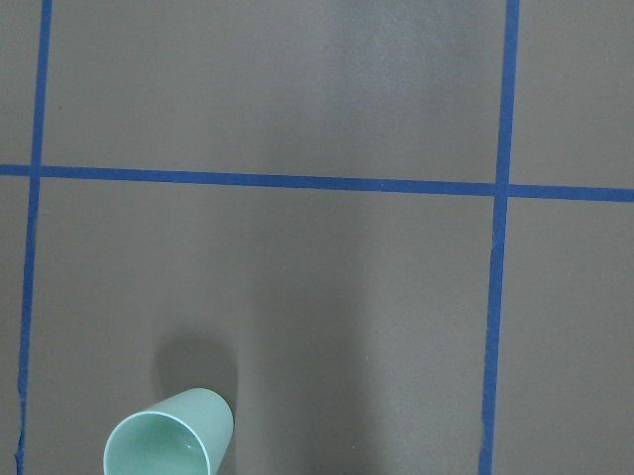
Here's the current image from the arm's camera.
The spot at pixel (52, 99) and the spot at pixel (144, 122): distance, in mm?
about 90 mm

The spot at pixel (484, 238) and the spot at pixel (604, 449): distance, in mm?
about 184 mm

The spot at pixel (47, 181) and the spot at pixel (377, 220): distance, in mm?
about 295 mm

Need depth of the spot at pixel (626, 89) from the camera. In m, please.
about 0.345 m

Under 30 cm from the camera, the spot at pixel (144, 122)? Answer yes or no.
no

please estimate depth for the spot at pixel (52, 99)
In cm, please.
about 40.7 cm

